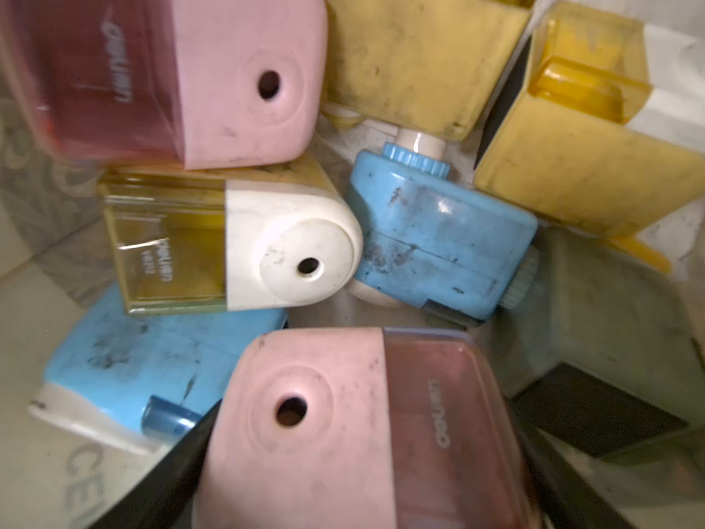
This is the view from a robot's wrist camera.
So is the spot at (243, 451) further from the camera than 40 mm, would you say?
yes
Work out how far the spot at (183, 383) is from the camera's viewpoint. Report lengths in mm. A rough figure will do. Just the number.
126
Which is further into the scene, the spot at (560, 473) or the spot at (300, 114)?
spot at (300, 114)
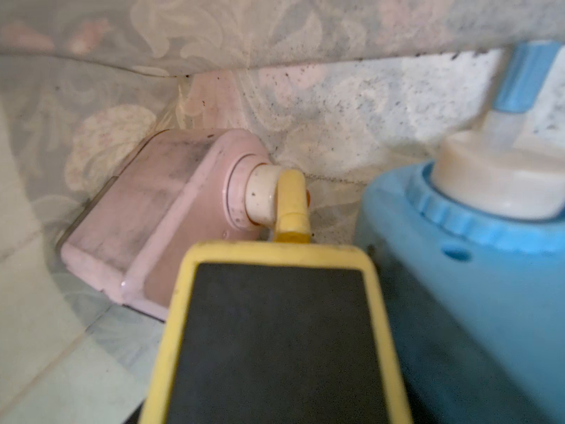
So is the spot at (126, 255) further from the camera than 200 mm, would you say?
no
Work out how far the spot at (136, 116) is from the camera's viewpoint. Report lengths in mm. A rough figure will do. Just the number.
108
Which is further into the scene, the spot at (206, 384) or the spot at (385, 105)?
spot at (385, 105)
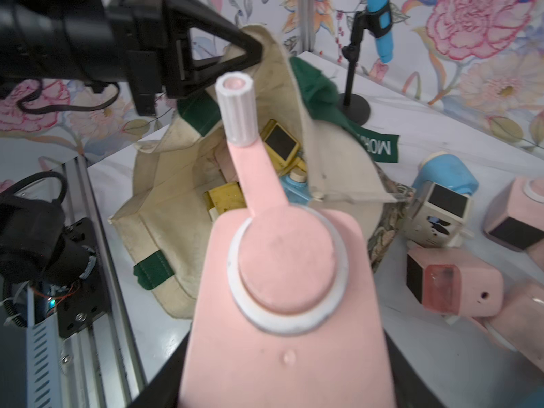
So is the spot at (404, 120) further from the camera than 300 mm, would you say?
yes
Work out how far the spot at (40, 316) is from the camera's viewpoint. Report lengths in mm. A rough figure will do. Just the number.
379
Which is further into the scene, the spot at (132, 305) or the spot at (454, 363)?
spot at (132, 305)
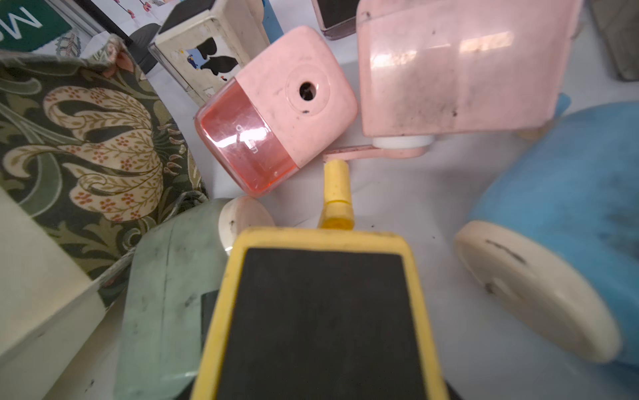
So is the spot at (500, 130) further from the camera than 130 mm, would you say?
no
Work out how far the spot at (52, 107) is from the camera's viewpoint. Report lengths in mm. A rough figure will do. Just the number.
116
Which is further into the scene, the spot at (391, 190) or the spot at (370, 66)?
spot at (391, 190)
